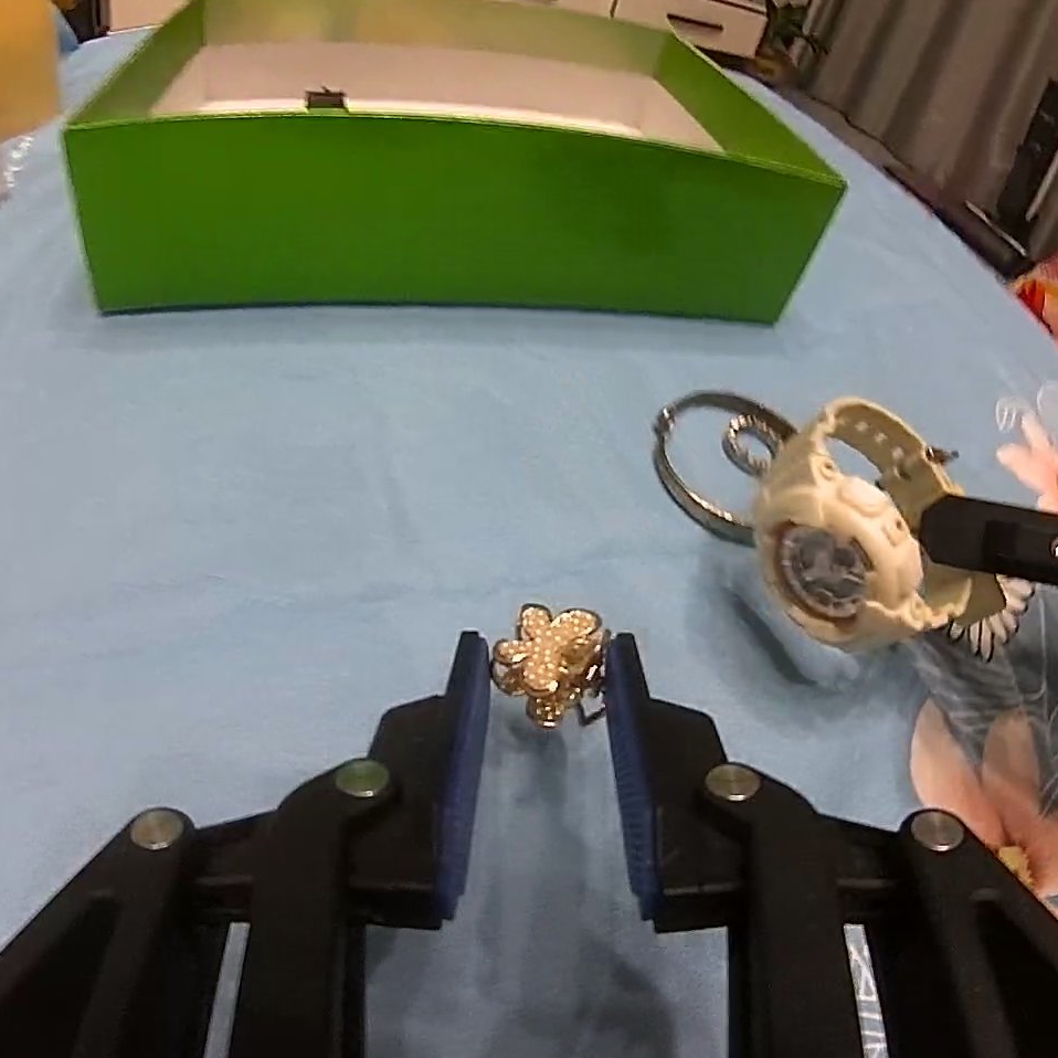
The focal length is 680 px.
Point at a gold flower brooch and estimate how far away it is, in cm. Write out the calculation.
Pixel: (547, 664)
Endpoints: (513, 697), (595, 615)
Size in the image = √((595 − 513)² + (697 − 615)²) = 116 px
True size ≈ 2.3 cm
Distance = focal length × true size / size in the image = 680 × 2.3 / 116 = 13.5 cm
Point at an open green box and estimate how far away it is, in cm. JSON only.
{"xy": [434, 222], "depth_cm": 20.6}
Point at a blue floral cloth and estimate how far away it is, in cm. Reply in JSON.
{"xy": [158, 498], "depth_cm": 16.2}
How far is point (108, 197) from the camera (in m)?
0.165
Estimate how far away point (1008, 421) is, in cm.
28.7
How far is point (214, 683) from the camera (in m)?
0.137
